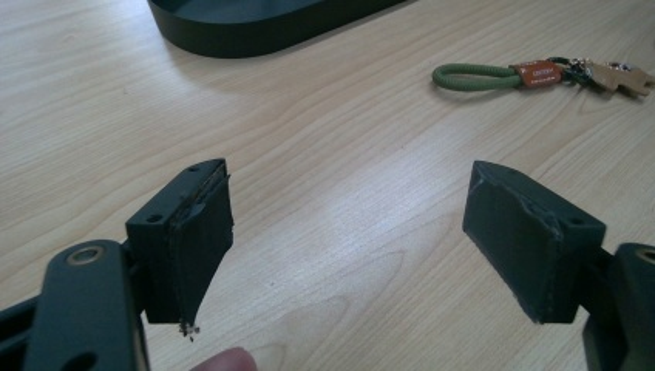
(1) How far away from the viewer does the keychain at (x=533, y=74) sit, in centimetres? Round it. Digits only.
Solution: 25
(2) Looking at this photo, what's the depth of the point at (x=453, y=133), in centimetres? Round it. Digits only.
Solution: 23
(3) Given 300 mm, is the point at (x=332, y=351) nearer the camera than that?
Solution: yes
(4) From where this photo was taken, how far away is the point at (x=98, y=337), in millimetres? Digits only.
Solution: 52
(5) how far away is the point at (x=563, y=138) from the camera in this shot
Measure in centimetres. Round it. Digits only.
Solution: 23
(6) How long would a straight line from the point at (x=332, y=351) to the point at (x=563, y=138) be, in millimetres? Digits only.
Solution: 208
